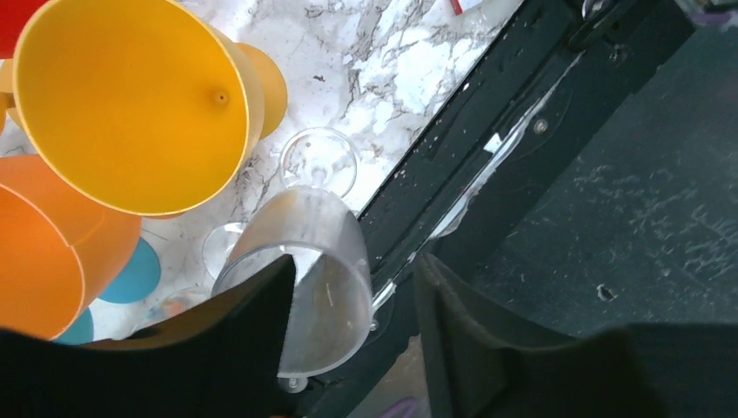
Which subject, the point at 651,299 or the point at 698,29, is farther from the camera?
the point at 651,299

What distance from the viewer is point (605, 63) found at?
0.311 meters

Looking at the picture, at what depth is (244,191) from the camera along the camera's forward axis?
1.059 feet

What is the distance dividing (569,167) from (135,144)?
334 millimetres

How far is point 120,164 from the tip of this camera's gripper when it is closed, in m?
0.115

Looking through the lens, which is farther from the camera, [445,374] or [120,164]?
[120,164]

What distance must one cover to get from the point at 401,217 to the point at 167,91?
0.680 ft

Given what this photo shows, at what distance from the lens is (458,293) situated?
0.323ft

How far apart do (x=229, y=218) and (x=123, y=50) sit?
0.595 ft

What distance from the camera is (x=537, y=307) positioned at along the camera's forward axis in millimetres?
388

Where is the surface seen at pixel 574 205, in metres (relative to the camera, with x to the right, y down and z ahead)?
(0.190, -0.008, 0.353)

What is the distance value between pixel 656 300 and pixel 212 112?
465mm

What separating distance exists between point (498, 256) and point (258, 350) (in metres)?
0.309

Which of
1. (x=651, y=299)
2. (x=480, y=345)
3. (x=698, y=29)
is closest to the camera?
(x=480, y=345)

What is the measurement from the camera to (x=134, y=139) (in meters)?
0.182

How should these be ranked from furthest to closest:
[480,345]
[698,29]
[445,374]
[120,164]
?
[698,29] > [120,164] > [445,374] > [480,345]

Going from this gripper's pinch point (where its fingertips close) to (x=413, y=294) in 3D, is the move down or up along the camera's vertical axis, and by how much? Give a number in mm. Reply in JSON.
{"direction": "down", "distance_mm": 61}

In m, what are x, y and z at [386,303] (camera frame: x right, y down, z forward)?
(0.014, 0.088, 0.369)

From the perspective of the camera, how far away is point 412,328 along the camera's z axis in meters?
0.382

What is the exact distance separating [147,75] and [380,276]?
246 millimetres

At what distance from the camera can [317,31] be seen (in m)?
0.286

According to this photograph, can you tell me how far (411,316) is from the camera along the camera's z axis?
0.377 metres

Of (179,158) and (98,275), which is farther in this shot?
(179,158)

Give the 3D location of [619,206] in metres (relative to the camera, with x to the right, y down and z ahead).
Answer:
(0.236, -0.006, 0.358)

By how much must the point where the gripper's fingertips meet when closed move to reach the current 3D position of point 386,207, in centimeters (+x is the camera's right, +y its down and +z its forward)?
(2.0, -2.4, 19.0)

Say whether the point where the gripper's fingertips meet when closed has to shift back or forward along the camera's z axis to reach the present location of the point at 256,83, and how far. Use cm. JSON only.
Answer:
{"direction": "forward", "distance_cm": 2.5}

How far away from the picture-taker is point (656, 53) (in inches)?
12.31
